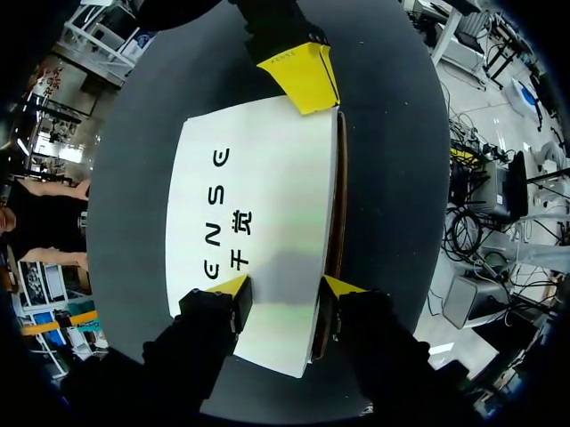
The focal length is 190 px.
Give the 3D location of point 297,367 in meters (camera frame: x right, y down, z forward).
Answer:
(0.008, 0.105, 0.091)

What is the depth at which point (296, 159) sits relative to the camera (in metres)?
0.10

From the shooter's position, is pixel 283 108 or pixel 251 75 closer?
pixel 283 108

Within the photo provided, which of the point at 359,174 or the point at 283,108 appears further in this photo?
the point at 359,174

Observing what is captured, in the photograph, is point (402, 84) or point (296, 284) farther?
point (402, 84)

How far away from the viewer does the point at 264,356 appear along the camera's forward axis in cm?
10.0

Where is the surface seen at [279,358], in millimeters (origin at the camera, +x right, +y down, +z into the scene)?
(-5, 100, 96)

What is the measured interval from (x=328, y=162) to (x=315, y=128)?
0.092 feet

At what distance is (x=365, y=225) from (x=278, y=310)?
0.10 m

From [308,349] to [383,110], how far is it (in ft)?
0.67

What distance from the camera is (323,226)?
93 millimetres

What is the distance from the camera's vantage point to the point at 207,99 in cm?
18.8

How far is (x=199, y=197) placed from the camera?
124mm

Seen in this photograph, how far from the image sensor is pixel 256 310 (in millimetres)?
104

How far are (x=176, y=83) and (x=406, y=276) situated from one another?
1.268ft

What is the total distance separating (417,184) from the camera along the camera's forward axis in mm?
137

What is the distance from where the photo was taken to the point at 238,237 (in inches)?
4.28

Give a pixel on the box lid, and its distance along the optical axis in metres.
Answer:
[258, 214], 0.104 metres
